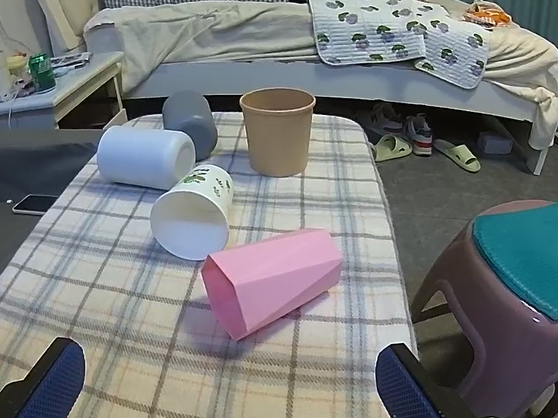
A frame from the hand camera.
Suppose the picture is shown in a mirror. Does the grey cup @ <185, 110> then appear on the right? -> yes
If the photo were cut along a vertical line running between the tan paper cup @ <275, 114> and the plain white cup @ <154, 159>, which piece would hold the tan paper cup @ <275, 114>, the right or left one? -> right
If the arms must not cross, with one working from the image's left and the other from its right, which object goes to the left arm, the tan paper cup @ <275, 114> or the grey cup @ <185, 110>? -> the grey cup
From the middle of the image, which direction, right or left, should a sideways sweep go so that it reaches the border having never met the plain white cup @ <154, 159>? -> right
